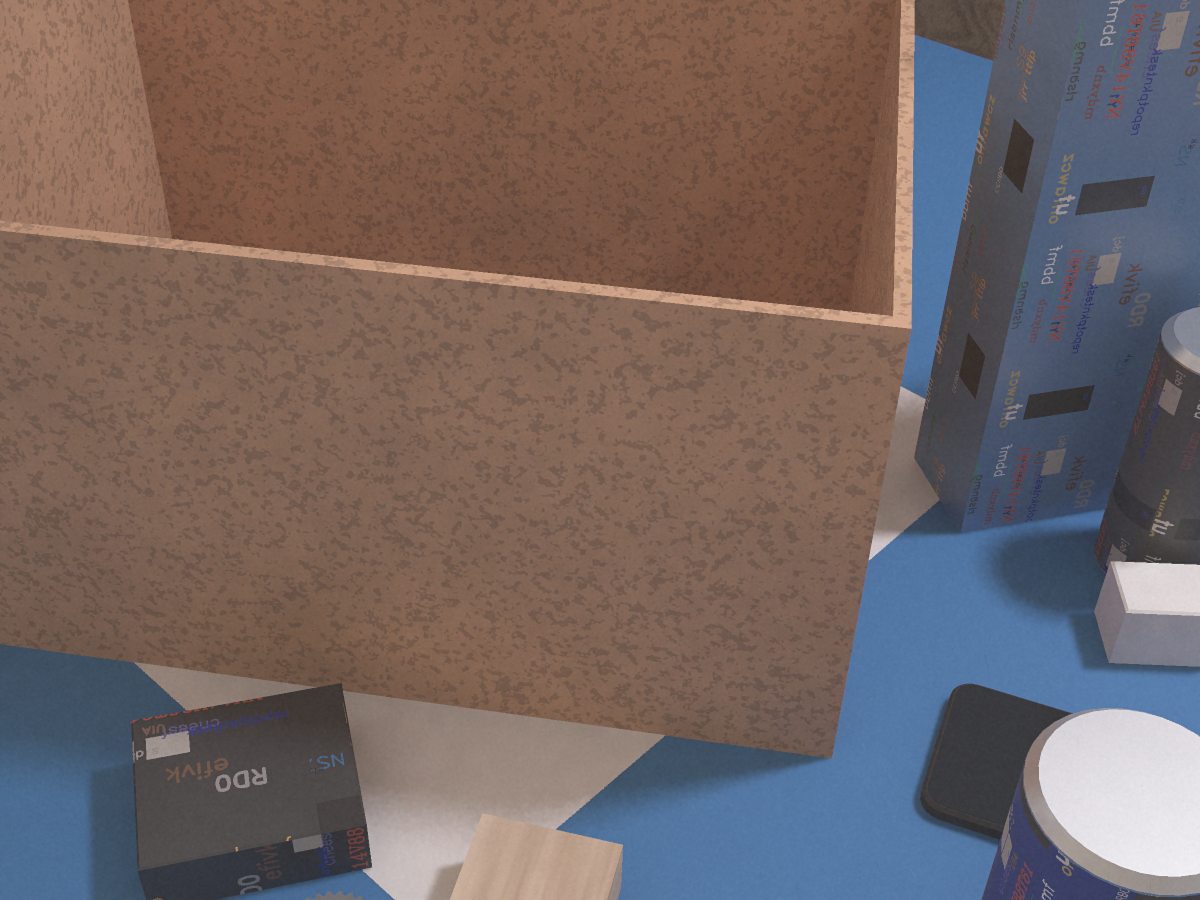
[INFO] the box @ column 247, row 796 compared to pixel column 981, row 592, nearer: The box @ column 247, row 796.
[INFO] shallower of pixel column 461, row 254 and pixel column 925, row 63: Pixel column 461, row 254.
[INFO] pixel column 123, row 611 vs pixel column 925, row 149 closest: Pixel column 123, row 611.
[INFO] estimated depth of pixel column 866, row 99: 773 millimeters.
[INFO] lens-to-pixel column 227, row 437 distance: 583 millimeters.
[INFO] distance from the box @ column 247, row 796 to pixel column 981, row 592: 343 millimeters.
